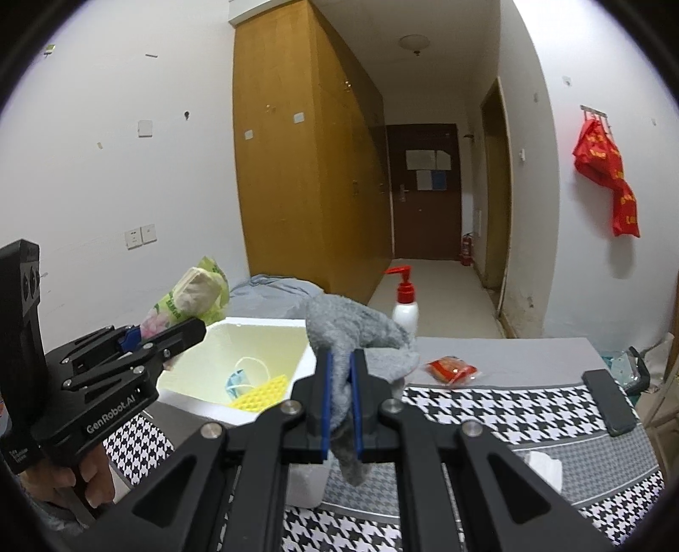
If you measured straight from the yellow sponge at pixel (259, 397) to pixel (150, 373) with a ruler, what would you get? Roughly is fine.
19 cm

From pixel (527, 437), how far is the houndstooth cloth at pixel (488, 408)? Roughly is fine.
9 cm

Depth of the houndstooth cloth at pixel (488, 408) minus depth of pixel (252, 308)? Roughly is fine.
-102 cm

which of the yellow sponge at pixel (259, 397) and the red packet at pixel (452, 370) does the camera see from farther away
the red packet

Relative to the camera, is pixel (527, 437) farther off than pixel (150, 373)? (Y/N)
Y

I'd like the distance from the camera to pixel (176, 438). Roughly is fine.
20 cm

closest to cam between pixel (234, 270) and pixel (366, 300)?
pixel (234, 270)

